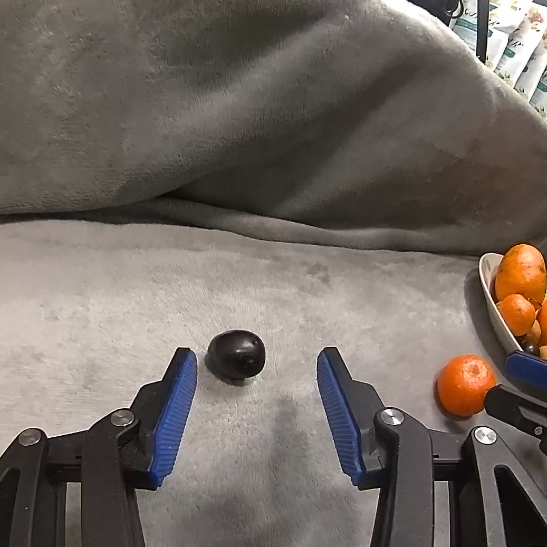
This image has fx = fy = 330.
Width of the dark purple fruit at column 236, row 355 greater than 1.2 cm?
yes
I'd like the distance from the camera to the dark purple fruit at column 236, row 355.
14.4 cm
